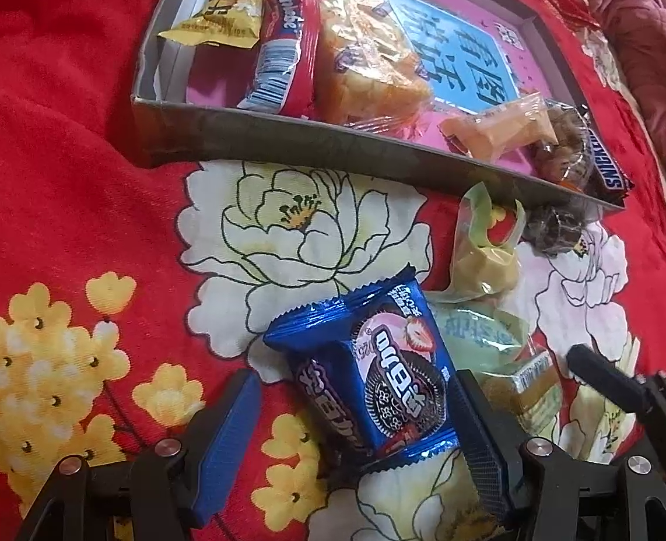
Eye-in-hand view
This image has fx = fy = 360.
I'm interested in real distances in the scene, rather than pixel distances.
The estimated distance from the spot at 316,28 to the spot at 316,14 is 0.8 cm.
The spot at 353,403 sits 10.7 cm from the camera.
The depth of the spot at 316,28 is 12.1 cm.
